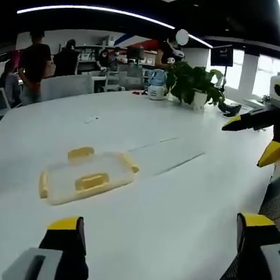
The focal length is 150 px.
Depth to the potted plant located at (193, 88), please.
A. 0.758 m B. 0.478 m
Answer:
A
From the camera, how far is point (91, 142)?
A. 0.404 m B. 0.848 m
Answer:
A
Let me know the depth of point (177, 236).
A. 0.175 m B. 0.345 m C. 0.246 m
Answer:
A
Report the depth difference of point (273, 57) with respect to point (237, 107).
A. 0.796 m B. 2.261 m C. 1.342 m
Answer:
B
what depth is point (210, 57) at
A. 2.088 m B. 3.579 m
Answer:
A
